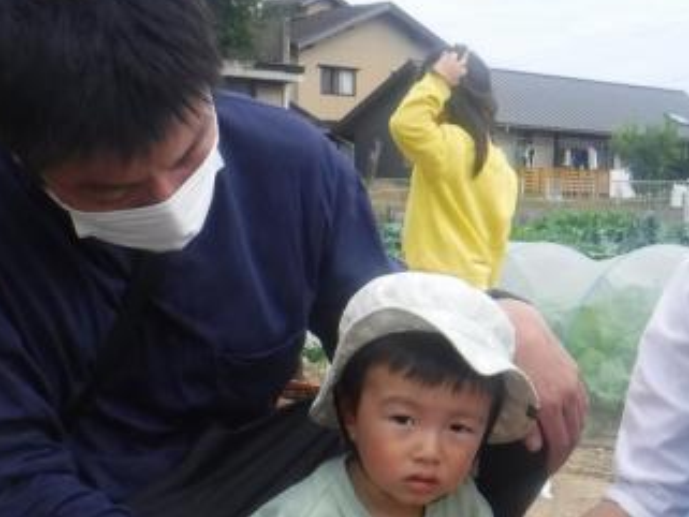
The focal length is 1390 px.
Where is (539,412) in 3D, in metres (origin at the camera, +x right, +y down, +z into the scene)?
(0.25, 0.20, 1.80)

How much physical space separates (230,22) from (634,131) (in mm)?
13009

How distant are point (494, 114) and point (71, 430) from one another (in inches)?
117

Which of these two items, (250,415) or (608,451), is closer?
(250,415)

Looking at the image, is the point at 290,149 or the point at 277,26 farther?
the point at 277,26

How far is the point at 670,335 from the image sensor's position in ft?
5.60

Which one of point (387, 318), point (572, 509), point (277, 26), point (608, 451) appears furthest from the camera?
point (277, 26)

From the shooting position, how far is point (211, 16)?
157 cm

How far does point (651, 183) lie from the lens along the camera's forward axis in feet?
99.8

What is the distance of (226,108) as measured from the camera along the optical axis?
76.5 inches

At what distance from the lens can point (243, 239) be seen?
1.83 m

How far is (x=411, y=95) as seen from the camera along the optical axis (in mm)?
4440

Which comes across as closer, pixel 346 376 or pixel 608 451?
pixel 346 376

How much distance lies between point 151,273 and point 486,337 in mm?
415

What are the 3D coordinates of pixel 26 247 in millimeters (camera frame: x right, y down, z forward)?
(-366, -9, 1697)

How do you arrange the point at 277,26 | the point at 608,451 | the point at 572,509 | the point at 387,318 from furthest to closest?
1. the point at 277,26
2. the point at 608,451
3. the point at 572,509
4. the point at 387,318

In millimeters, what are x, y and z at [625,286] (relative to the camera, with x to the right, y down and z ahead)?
(969, 92, 4764)

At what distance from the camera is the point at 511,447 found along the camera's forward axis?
6.23 ft

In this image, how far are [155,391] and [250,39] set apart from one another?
23115 mm

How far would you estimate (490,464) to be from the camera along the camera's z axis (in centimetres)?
194

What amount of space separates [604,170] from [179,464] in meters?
33.1

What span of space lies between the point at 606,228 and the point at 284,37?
680 inches

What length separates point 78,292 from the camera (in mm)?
1739
